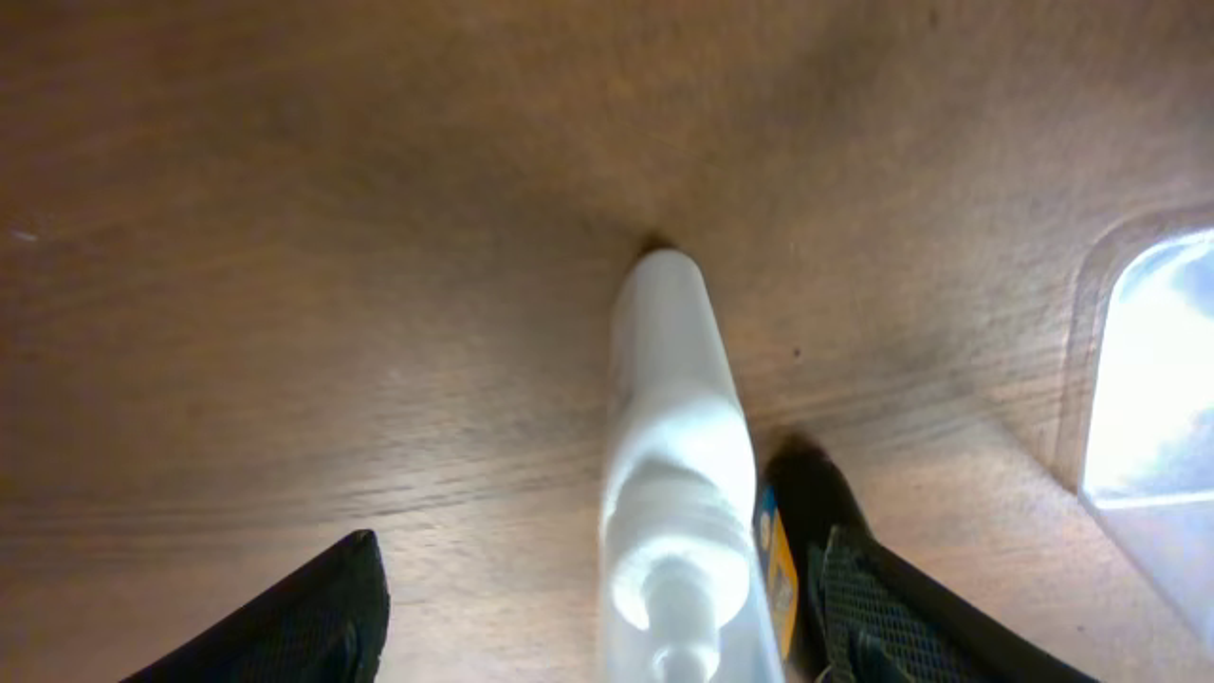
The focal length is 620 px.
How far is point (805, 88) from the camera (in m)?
0.181
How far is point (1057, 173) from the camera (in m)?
0.187
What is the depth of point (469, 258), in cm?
21.0
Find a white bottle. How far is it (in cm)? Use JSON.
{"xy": [685, 634], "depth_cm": 9.9}
